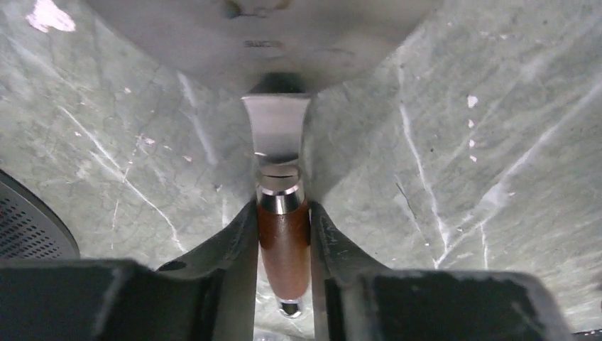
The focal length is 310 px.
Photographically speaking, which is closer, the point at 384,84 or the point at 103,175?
the point at 384,84

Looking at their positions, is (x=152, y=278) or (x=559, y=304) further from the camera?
(x=559, y=304)

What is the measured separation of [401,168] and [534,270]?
0.468 feet

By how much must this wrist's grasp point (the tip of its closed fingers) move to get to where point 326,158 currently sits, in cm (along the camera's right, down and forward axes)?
(1.7, -2.3, -2.2)

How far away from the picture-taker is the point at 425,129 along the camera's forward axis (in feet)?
0.381

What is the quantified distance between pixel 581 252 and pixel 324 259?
0.191 meters

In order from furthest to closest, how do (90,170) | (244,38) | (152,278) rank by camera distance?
(90,170), (244,38), (152,278)

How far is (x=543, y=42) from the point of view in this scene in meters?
0.092

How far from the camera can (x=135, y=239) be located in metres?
0.174

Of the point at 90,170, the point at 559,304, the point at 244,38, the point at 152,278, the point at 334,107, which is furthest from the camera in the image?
the point at 559,304

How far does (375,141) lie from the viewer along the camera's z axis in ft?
0.395

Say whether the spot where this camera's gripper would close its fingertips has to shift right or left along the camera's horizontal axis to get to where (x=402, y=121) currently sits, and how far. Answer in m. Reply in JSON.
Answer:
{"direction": "right", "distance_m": 0.044}

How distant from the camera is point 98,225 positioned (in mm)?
164

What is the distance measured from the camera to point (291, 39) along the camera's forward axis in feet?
0.292

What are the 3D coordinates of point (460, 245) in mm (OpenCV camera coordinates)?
(92, 42, 176)

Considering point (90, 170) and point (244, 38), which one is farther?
point (90, 170)

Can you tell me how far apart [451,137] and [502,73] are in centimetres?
2.8

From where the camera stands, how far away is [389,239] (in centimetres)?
17.1

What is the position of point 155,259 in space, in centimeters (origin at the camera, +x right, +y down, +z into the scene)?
(-8.8, 5.3, 18.5)

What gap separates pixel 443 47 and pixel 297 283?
0.402ft

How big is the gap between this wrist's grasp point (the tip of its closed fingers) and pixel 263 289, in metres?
0.100

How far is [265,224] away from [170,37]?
0.252 ft

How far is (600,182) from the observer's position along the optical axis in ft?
0.448

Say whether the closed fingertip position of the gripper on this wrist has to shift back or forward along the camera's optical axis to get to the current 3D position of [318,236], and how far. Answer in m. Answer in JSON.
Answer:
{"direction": "back", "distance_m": 0.050}

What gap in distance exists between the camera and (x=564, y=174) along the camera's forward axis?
0.133 m

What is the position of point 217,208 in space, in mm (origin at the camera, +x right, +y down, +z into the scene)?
(-41, 18, 152)

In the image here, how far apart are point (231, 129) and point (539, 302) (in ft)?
0.340
